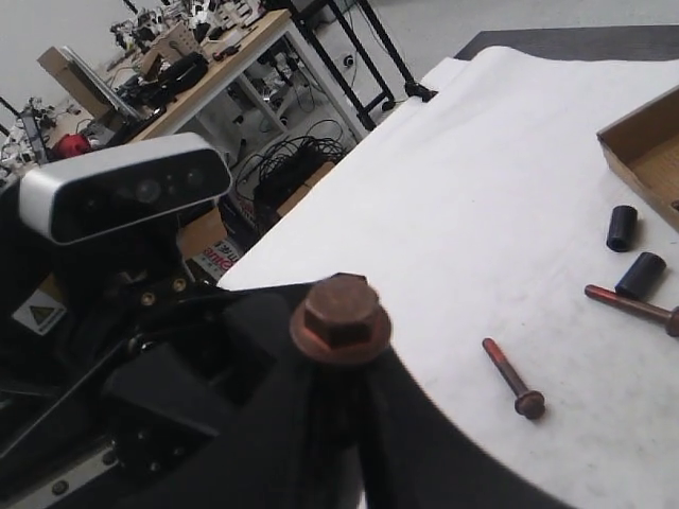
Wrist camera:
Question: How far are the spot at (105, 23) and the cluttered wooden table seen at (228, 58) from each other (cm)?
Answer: I'd say 265.4 centimeters.

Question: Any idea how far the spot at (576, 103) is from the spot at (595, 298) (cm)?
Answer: Best guess: 25.9 centimeters.

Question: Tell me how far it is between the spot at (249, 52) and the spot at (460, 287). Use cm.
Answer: The distance is about 153.2 centimeters.

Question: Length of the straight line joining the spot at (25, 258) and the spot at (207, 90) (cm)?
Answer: Looks like 163.9 centimeters.

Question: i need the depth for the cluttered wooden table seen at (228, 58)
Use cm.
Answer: About 179.4 centimeters from the camera.

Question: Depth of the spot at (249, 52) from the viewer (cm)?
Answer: It's about 177.9 centimeters away.

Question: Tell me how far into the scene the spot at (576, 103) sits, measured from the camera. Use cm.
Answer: Looks like 55.1 centimeters.

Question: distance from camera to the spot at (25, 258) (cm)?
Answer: I'd estimate 20.4 centimeters.

